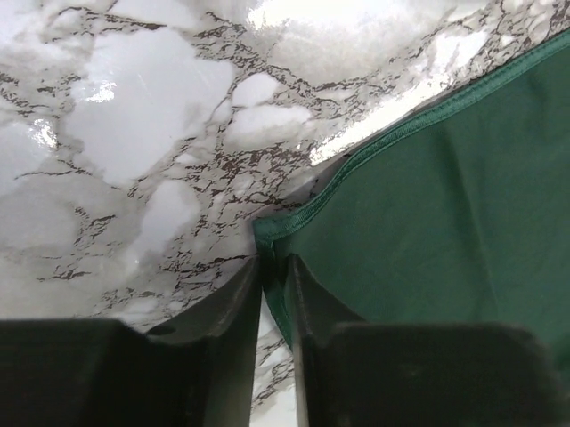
estimated depth of the spot at pixel column 4, row 298 (centimetres):
12.4
the spot at pixel column 325, row 205 camera depth (centimetres):
15.1
real distance the spot at pixel column 325, row 205 to the spot at pixel column 245, row 384 (centimetres):
8.0
sensor-to-spot at pixel column 354, row 275 distance (centimetres):
17.1
real distance the spot at pixel column 268, row 118 to the spot at pixel column 354, row 275 (centimetres):
8.7
the spot at pixel column 273, row 233 distance to camera (centimetres):
14.6
the spot at pixel column 460, row 158 distance from viewpoint (centimetres):
16.2
